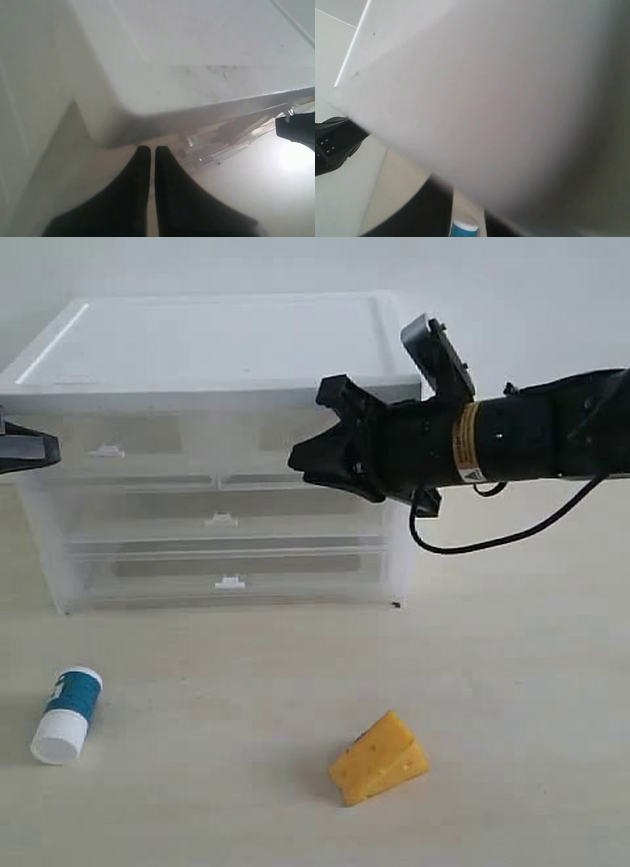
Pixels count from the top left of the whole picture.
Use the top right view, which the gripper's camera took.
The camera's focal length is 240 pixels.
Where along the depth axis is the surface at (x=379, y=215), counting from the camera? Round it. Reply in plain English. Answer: Roughly 69 cm from the viewpoint.
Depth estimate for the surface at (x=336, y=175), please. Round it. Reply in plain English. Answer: Depth: 77 cm.
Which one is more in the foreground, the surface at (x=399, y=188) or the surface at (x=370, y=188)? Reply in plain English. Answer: That would be the surface at (x=399, y=188).
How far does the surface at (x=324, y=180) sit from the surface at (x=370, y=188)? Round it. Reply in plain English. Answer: Close to 14 cm.
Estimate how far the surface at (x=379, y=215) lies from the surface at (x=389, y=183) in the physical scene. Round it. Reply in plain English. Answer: Roughly 9 cm.
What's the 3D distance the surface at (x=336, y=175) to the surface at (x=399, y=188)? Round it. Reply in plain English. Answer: I'd say 27 cm.
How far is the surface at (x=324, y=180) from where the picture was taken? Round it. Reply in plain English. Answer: 75 cm or so.
